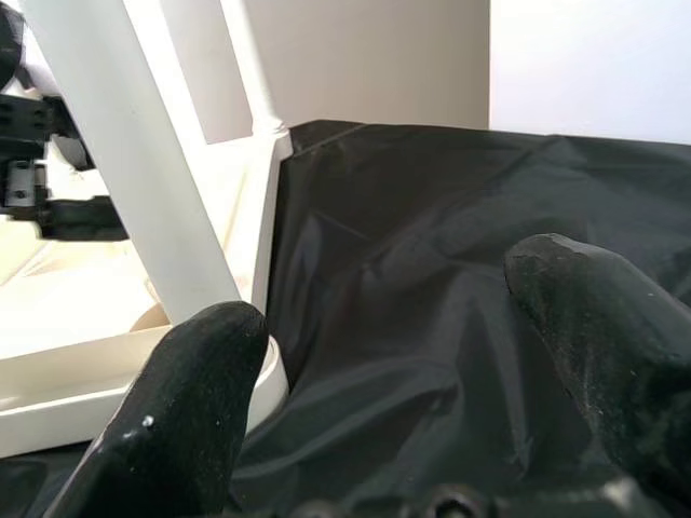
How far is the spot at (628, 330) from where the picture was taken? 6.4 centimetres
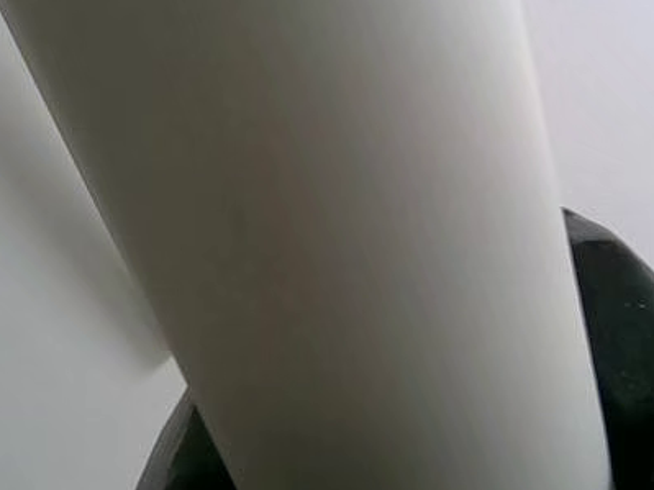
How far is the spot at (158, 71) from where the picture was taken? 5.6 centimetres
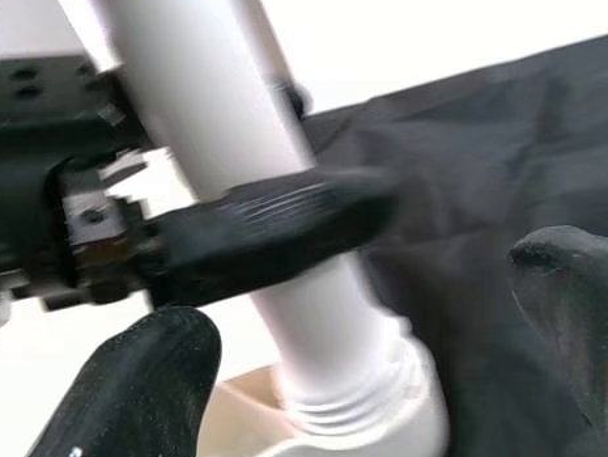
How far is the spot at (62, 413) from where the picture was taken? 6.7 centimetres
